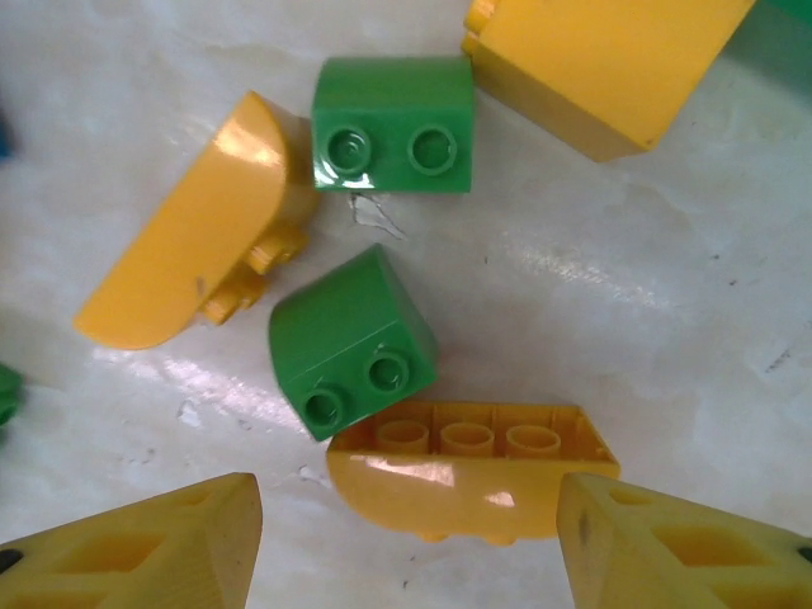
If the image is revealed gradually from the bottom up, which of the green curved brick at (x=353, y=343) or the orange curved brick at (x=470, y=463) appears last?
The green curved brick.

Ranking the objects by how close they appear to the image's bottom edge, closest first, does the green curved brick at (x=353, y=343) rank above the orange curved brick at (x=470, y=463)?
No.

